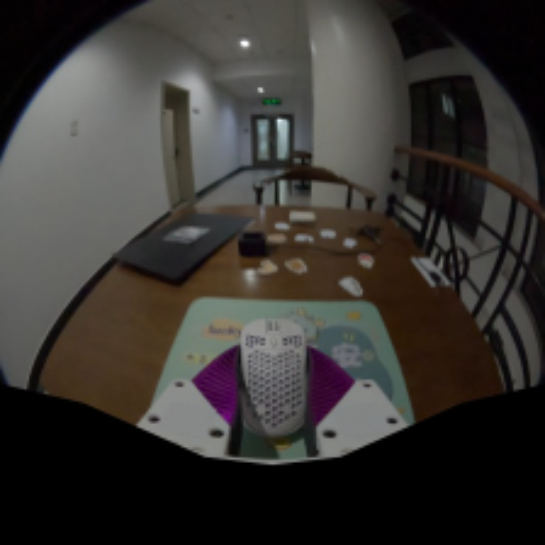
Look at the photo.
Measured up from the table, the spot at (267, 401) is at 54 millimeters.
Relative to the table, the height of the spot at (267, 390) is 60 millimeters.
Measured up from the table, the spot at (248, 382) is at 62 millimeters.
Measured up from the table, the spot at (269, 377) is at 66 millimeters.
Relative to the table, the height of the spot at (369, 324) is 0 millimeters.
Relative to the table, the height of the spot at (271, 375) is 67 millimeters.
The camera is 206 millimeters above the table.
